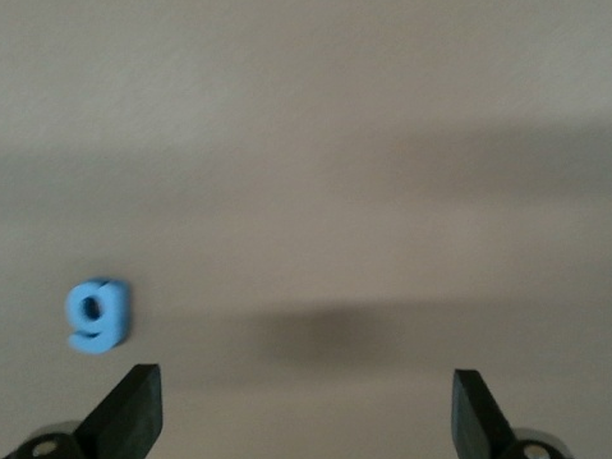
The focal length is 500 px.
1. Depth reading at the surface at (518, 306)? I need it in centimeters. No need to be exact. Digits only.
21
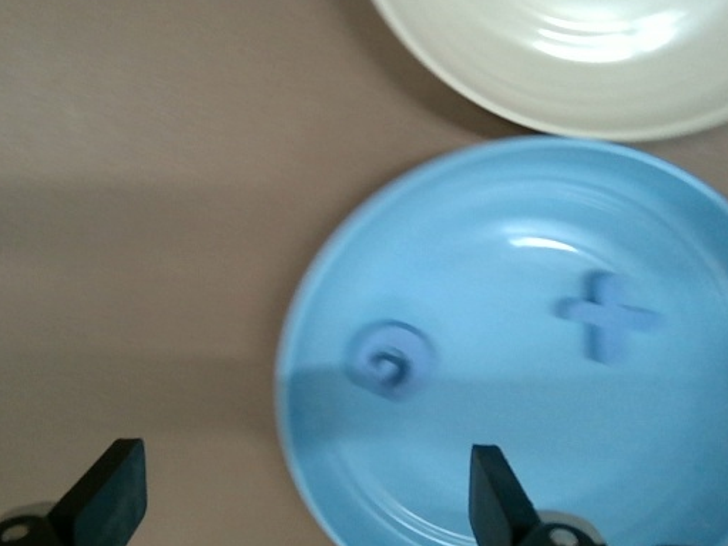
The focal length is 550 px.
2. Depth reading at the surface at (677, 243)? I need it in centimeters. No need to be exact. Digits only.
21
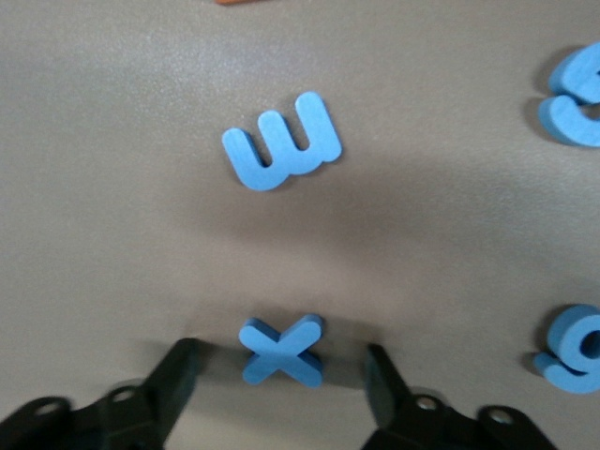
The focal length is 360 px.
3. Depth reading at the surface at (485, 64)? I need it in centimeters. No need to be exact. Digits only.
12
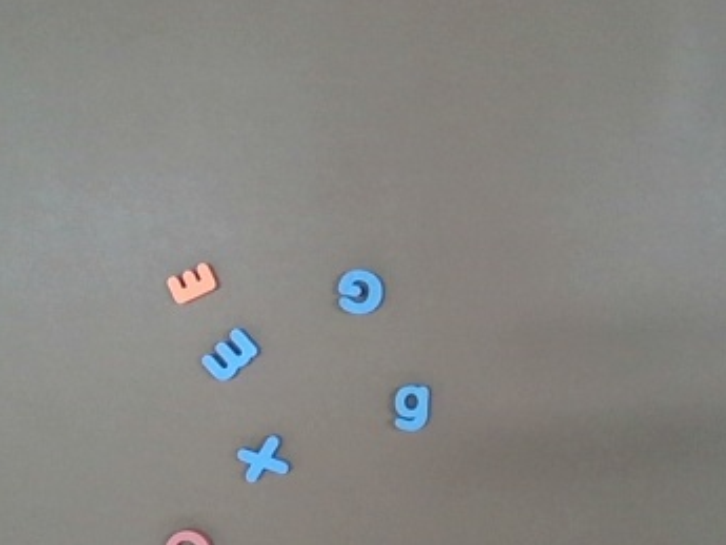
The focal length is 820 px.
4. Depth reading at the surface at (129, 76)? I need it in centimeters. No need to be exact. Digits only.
59
